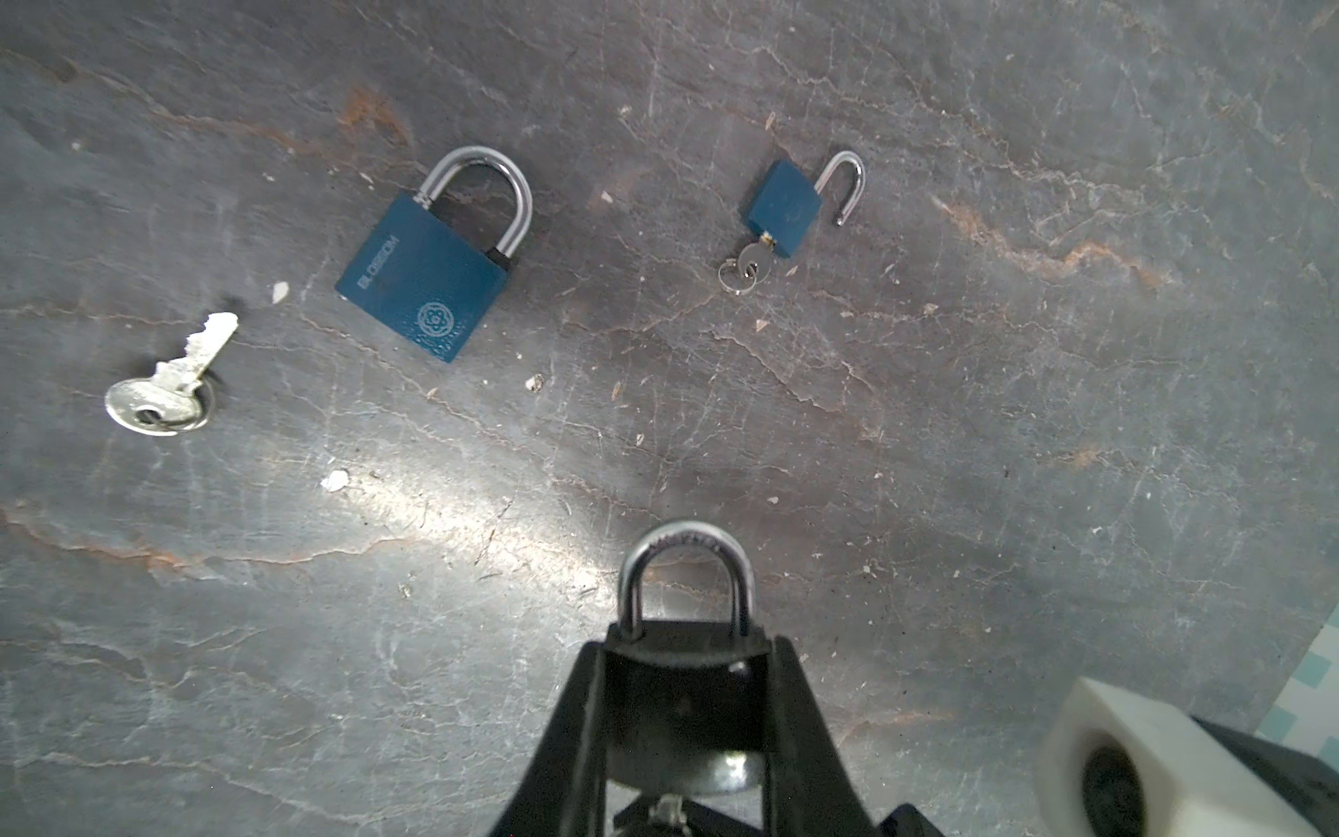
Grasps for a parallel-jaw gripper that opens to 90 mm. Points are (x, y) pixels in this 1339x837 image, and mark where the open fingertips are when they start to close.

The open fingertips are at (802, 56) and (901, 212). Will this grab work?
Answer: No

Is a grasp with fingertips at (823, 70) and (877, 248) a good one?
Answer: No

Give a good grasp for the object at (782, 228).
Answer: [[752, 135], [808, 273]]

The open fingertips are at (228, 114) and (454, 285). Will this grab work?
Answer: No

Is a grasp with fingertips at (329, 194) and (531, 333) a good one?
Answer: Yes

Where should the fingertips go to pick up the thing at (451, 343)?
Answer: [[364, 176], [533, 306]]

